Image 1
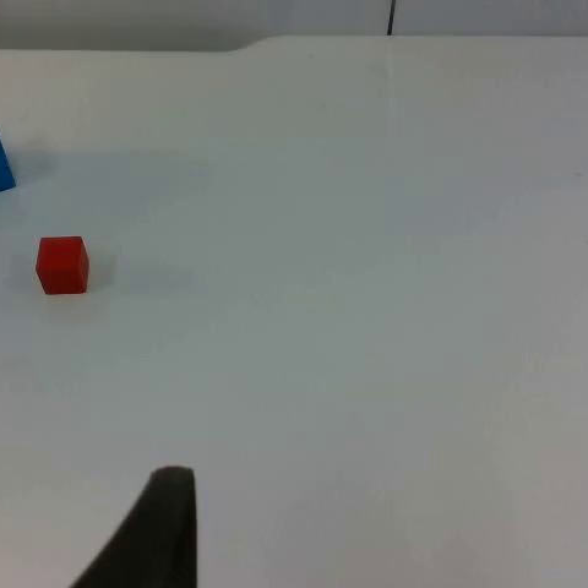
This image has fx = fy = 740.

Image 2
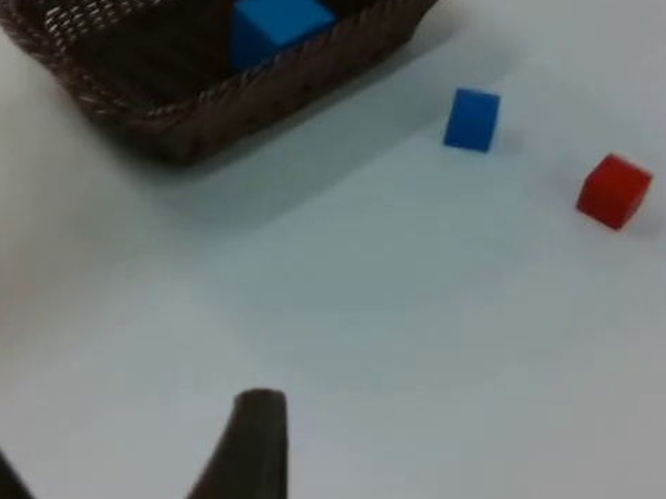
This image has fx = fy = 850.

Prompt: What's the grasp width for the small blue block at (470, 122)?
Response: 3.0 cm.

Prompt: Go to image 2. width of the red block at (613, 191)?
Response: 3.6 cm.

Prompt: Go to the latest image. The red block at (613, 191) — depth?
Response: 50.6 cm.

